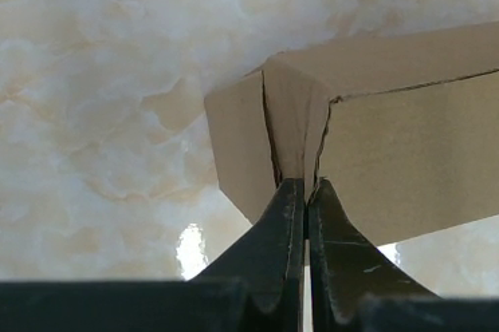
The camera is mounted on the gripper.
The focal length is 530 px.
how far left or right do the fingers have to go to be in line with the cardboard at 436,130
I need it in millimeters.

right by 42

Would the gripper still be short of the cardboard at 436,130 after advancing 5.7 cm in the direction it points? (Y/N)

N

